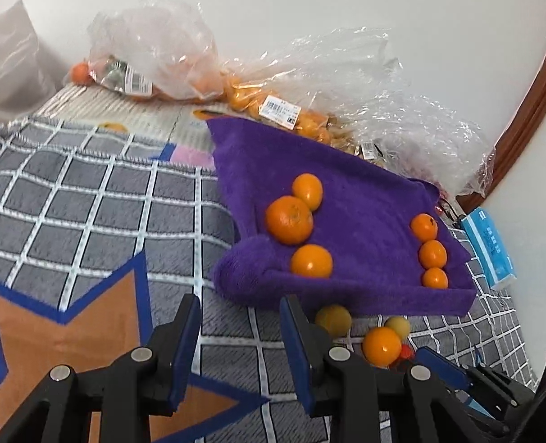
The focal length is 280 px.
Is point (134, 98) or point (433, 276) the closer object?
point (433, 276)

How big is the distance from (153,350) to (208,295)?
0.101 m

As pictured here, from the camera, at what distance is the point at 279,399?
0.148 metres

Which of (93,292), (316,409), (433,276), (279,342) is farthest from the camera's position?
(433,276)

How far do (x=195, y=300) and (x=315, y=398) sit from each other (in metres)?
0.062

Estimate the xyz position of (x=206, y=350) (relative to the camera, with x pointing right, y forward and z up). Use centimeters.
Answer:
(-3.9, 15.2, -7.9)

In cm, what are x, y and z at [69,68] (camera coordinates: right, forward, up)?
(-36.5, 35.0, 29.5)

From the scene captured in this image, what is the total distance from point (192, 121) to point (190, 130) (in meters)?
0.021

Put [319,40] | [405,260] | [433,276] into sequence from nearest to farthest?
[433,276] < [405,260] < [319,40]

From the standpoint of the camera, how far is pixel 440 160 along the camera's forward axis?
417 millimetres

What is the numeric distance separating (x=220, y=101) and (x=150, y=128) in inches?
6.00

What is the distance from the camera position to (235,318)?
174 mm

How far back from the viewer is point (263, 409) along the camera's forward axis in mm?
140

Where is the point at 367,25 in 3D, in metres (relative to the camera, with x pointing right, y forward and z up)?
(0.179, 0.382, 0.346)

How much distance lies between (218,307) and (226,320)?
10mm

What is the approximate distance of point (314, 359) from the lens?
7.6 centimetres

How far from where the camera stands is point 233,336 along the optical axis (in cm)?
16.4

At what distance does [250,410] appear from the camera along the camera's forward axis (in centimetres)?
13.6

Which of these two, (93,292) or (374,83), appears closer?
(93,292)

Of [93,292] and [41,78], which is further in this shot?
[41,78]

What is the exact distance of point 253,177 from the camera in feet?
0.863

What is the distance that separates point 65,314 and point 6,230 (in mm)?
89

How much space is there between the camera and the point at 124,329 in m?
0.135
